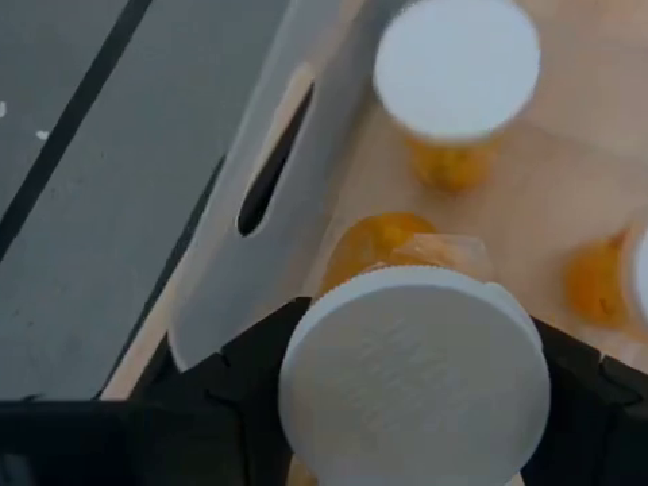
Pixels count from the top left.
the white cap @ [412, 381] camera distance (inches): 2.6
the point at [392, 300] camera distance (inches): 2.5
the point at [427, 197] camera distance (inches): 7.2
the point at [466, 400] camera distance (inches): 2.6
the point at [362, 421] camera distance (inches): 2.7
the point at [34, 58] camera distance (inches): 54.0
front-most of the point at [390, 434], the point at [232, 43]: point at [390, 434]
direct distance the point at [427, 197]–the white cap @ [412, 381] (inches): 5.0
